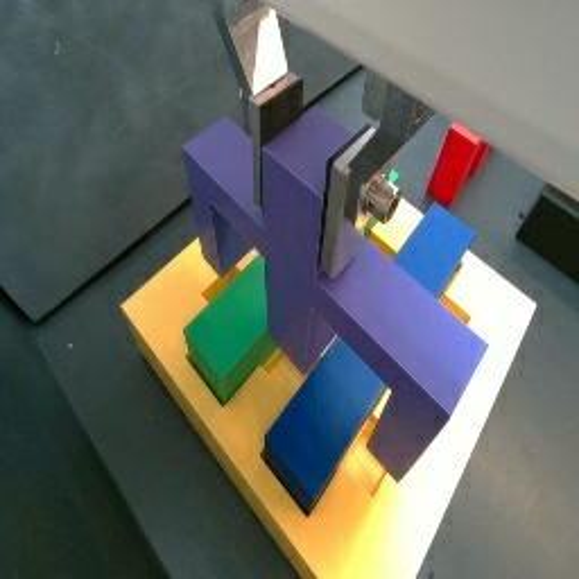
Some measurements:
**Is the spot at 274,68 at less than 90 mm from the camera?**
No

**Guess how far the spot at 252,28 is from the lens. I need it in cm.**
Close to 12 cm.

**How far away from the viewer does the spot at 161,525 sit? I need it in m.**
The depth is 0.24 m.

